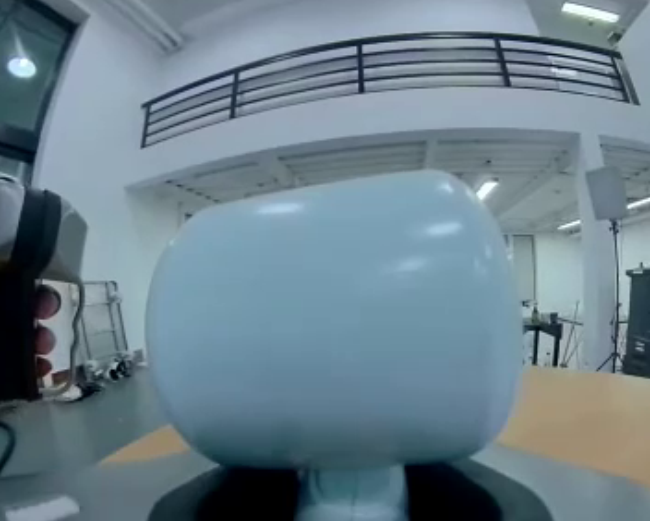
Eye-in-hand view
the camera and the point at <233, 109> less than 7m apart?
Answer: Yes.
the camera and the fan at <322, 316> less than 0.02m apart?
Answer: No.
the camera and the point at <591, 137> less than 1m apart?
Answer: No.
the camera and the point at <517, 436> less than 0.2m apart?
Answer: No.
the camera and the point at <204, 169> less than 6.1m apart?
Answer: Yes.
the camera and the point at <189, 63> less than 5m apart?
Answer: Yes.
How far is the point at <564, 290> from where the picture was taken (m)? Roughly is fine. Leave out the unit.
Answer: 4.4
